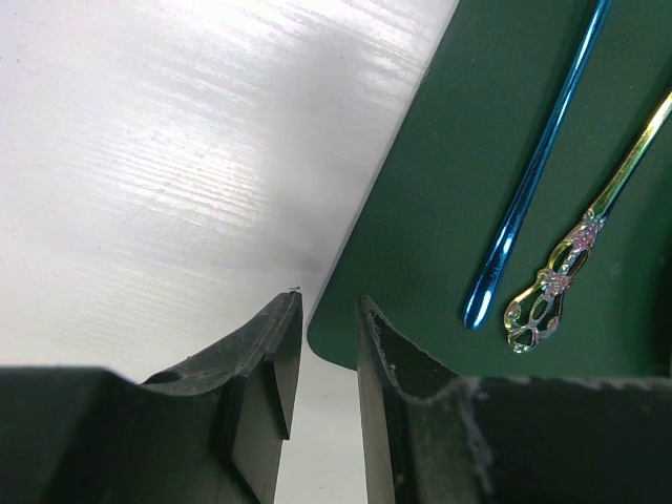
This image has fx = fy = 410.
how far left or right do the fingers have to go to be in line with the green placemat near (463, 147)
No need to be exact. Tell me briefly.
Something like 48 millimetres to the right.
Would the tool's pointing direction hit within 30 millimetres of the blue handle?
no
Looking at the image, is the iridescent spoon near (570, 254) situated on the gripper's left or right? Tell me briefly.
Hmm, right.
